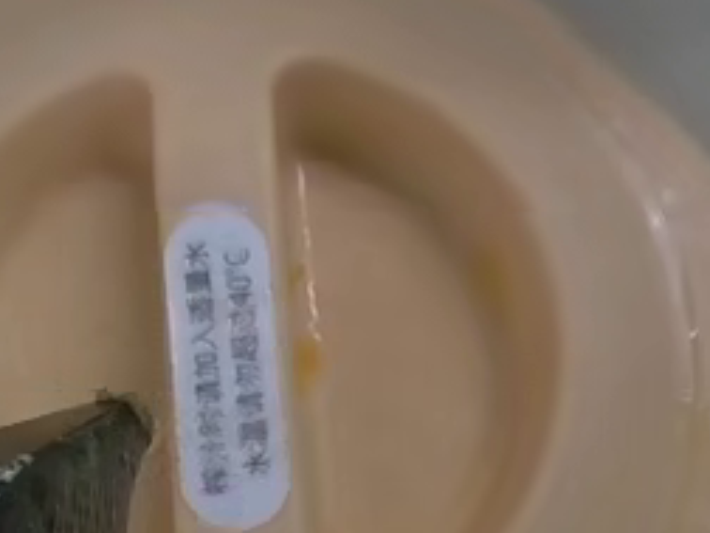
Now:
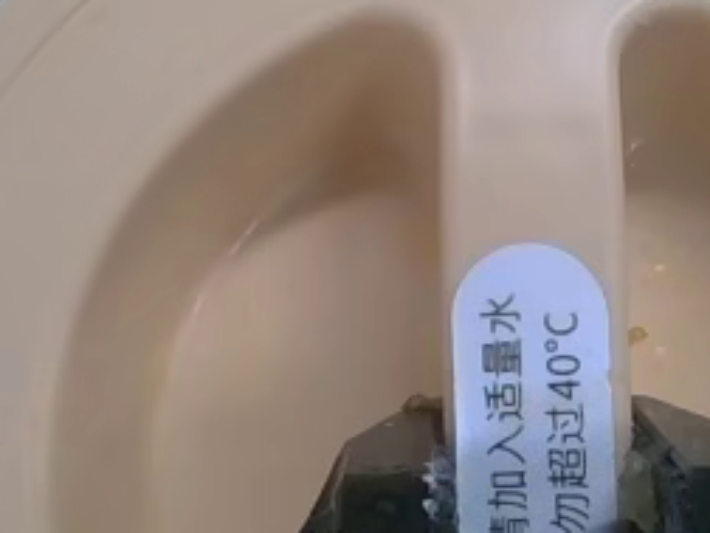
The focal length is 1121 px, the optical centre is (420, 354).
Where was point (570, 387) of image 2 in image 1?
moved
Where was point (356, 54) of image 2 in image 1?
moved
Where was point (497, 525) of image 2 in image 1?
moved
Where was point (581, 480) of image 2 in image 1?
moved
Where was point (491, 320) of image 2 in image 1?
moved
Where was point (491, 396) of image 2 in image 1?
moved
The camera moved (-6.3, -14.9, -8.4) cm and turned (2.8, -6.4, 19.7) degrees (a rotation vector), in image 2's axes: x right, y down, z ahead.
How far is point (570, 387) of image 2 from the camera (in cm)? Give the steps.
In image 1: it moved, so can't triangulate
Depth ≈ 8.9 cm
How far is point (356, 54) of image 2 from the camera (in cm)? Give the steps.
In image 1: it moved, so can't triangulate
Depth ≈ 10.6 cm
